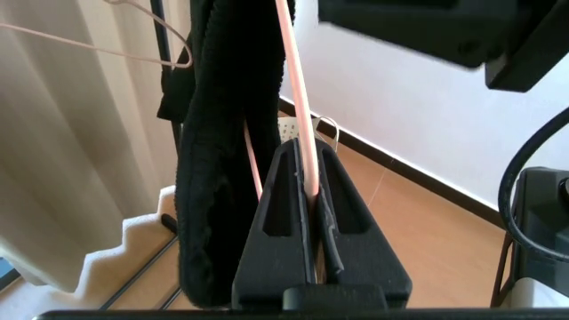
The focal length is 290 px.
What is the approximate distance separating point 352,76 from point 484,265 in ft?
3.46

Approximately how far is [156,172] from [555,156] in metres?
1.62

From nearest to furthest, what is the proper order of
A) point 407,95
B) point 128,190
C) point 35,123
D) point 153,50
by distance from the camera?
point 35,123 → point 153,50 → point 128,190 → point 407,95

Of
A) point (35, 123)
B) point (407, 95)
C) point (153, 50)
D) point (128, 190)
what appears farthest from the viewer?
point (407, 95)

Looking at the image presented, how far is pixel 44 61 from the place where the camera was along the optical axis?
0.68 meters

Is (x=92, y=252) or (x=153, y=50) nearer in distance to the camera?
(x=153, y=50)

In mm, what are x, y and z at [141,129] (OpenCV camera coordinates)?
(-513, -109, 1046)

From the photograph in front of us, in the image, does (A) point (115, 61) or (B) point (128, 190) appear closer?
(A) point (115, 61)

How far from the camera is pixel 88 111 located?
797 mm

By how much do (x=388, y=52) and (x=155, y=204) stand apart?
121.3 cm

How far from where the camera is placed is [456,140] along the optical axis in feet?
4.32

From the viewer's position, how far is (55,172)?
30.61 inches

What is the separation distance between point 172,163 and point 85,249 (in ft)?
1.46

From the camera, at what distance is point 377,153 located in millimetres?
1585

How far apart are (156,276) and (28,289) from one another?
438 millimetres

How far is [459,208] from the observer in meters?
1.47

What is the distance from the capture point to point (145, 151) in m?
1.08

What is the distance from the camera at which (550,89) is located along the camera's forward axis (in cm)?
102.7

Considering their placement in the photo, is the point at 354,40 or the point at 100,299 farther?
the point at 354,40

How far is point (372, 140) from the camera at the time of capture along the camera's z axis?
1582mm

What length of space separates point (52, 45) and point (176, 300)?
2.883 feet

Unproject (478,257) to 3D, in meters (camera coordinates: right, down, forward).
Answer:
(0.881, 0.443, 1.287)

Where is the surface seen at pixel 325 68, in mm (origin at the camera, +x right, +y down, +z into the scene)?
(225, -479, 1517)
